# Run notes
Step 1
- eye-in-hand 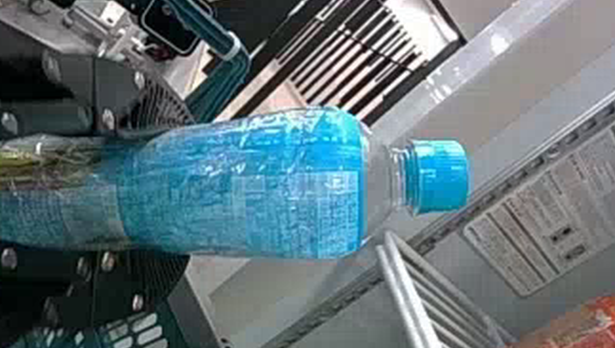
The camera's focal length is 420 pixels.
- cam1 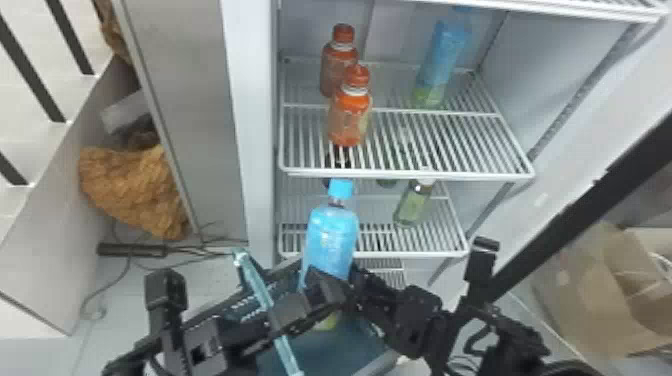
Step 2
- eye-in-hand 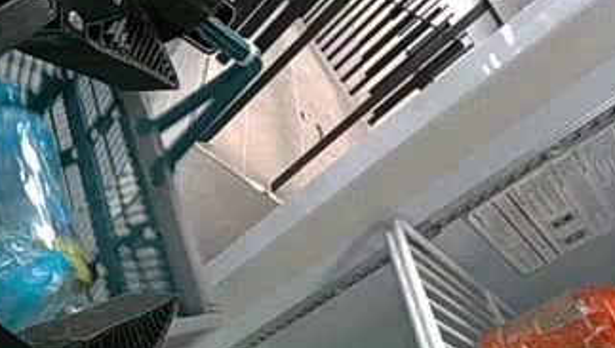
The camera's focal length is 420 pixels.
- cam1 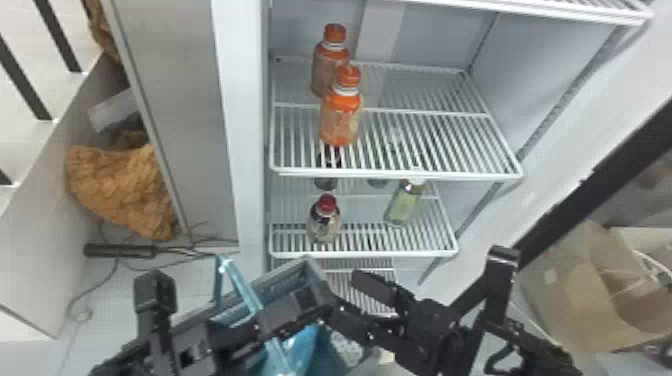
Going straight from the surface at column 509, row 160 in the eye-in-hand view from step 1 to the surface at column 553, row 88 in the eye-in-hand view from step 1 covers 2.2 inches.
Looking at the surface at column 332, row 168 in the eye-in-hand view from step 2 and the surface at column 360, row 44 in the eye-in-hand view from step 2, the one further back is the surface at column 360, row 44 in the eye-in-hand view from step 2.
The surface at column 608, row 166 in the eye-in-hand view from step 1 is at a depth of 12.3 inches.
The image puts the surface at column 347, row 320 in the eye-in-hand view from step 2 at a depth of 17.4 inches.
